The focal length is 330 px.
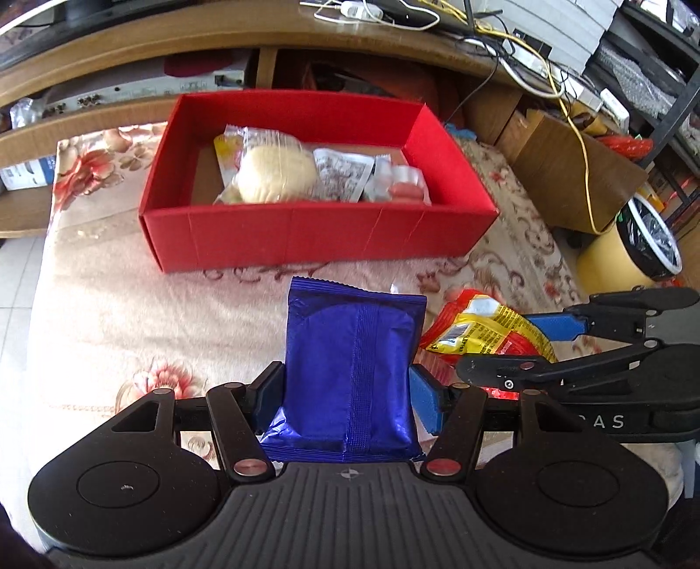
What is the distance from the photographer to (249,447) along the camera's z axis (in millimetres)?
67

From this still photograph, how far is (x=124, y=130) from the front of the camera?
28.8cm

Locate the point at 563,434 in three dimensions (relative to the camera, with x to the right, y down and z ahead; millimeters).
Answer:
(53, 35, 64)

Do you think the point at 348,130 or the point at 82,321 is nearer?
the point at 82,321

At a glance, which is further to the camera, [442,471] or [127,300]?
[127,300]

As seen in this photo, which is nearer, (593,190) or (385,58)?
(385,58)

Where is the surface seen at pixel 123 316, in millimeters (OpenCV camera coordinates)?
(-172, 16, 206)

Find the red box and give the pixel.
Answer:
[306,231]

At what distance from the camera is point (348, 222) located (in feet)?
0.757

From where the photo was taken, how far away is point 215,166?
30.4 cm

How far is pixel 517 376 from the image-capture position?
0.133m

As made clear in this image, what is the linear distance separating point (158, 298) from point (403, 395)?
0.636 feet

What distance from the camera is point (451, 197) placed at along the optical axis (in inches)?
12.40

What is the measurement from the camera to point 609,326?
15.0 cm

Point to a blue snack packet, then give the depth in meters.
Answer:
(352, 367), 0.148 meters

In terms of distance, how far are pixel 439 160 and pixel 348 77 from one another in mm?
216

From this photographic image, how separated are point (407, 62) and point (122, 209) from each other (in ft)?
1.545

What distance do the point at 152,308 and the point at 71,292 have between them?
0.285ft

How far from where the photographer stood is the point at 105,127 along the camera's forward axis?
276 millimetres
